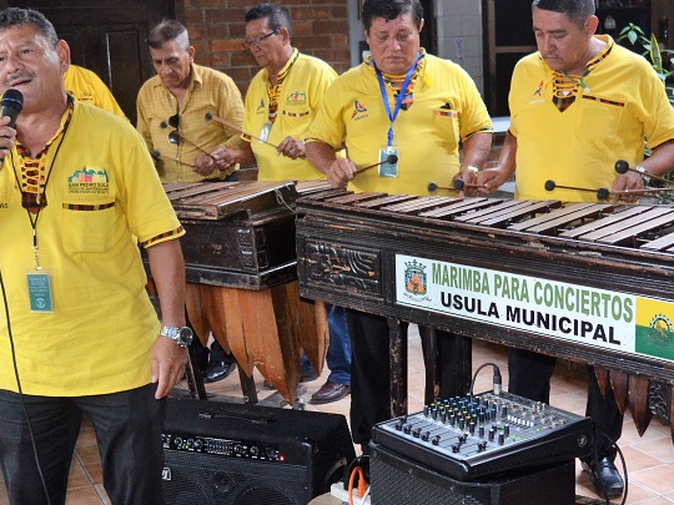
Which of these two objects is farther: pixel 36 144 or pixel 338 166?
pixel 338 166

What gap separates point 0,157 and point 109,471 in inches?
37.4

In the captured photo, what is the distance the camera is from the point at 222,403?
3.37 meters

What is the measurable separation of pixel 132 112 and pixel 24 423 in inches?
159

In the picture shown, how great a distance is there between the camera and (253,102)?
5.10 meters

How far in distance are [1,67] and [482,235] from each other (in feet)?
4.12

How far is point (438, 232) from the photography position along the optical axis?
2.76m

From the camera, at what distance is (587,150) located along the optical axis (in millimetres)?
3456

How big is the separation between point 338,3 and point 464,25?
1411mm

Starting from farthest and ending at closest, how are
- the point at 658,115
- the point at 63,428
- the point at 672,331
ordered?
the point at 658,115 → the point at 63,428 → the point at 672,331

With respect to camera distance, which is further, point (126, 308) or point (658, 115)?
point (658, 115)

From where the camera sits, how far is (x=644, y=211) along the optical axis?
8.95ft

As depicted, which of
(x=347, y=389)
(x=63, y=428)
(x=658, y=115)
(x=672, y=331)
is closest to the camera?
(x=672, y=331)

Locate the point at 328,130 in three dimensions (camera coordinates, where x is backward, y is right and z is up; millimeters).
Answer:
(-4127, -33, 483)

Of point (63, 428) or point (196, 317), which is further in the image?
point (196, 317)

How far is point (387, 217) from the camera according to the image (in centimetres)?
293

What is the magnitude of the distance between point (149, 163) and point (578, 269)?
1.12m

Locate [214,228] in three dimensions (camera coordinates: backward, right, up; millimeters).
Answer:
(-3585, -425, 82)

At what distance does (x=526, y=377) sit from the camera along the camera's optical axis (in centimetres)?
339

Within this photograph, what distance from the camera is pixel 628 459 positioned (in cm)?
406

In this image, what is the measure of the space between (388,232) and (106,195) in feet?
2.59

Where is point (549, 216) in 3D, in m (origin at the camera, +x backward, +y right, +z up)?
(-2.69, 0.54, 0.09)

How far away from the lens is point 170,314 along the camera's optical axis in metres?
2.71
